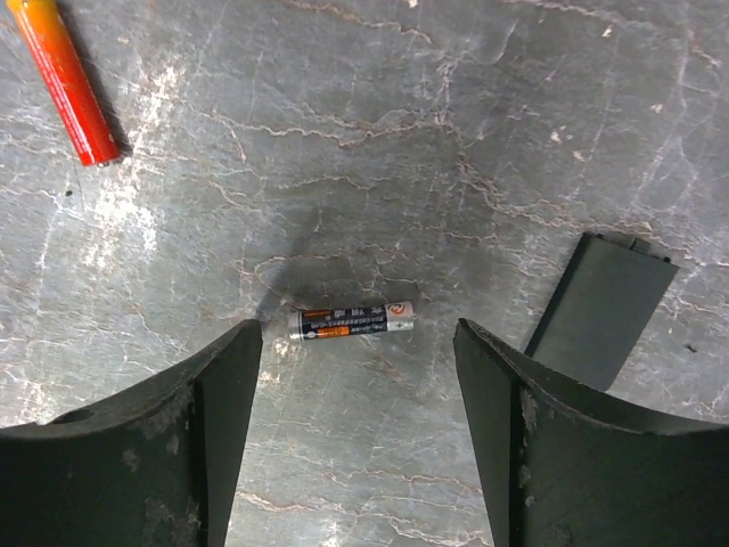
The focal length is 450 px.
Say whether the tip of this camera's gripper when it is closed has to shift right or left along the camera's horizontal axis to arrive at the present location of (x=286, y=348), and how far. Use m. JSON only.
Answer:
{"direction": "left", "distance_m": 0.025}

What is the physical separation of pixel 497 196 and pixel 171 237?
0.108 m

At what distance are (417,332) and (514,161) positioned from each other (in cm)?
6.7

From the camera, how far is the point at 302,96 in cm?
13.3

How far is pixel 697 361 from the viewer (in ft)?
0.589

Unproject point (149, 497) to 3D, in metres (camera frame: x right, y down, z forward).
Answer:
(-0.034, 0.035, 0.070)

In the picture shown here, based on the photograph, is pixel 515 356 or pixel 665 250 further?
pixel 665 250

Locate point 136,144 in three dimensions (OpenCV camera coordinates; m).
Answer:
(-0.068, -0.039, 0.132)

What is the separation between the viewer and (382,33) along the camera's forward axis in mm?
129

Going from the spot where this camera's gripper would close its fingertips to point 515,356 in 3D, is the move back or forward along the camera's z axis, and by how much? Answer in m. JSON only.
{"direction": "back", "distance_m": 0.041}

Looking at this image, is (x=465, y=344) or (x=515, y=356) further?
(x=465, y=344)

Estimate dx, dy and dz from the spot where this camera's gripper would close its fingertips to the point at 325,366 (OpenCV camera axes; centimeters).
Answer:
(-1.1, 1.6, 1.4)

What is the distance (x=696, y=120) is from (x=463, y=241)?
3.41 inches

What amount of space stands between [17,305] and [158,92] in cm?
8.5

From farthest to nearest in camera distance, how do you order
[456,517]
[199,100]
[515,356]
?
1. [456,517]
2. [199,100]
3. [515,356]

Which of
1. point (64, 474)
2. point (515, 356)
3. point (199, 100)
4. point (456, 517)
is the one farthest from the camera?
point (456, 517)

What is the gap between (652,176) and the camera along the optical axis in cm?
15.1

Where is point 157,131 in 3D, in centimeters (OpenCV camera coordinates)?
(-6.1, -4.2, 13.2)

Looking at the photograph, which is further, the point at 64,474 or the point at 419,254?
the point at 419,254

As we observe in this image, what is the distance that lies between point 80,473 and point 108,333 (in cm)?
11.1

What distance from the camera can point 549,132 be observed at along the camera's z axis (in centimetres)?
14.3

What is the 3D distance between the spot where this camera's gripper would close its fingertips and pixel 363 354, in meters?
0.018

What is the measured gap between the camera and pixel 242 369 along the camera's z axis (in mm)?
124

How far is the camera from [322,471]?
17.9cm

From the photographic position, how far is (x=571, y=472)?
0.222 ft

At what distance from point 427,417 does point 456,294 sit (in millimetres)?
53

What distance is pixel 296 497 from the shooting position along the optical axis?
0.183 metres
